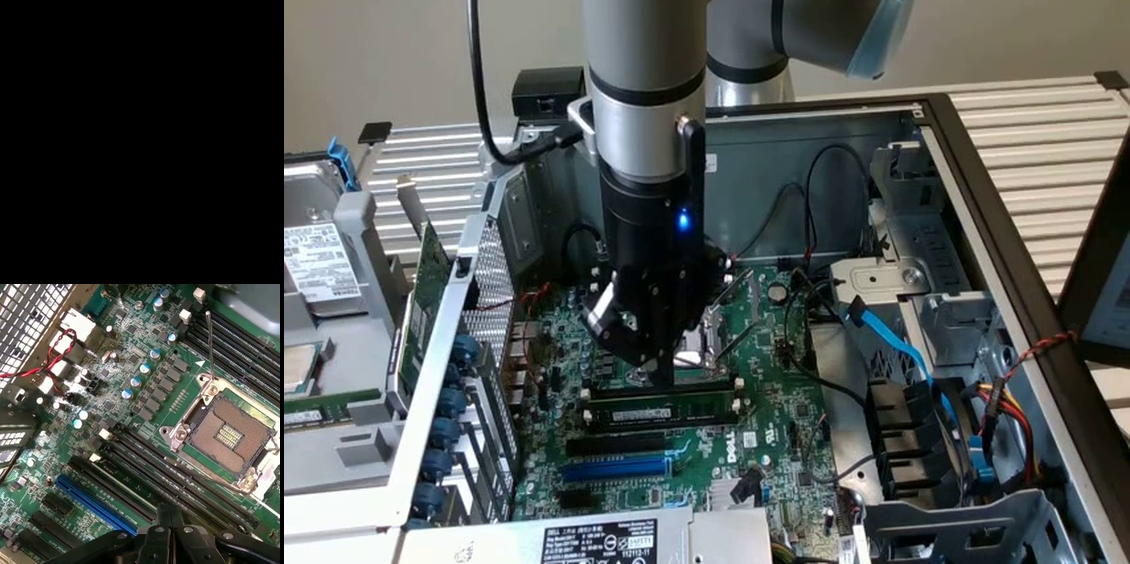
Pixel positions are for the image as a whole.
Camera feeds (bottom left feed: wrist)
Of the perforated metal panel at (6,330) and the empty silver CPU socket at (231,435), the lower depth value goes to the perforated metal panel.
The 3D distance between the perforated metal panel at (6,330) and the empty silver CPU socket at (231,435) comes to 0.18 m.
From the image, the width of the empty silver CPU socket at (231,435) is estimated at 0.09 m.
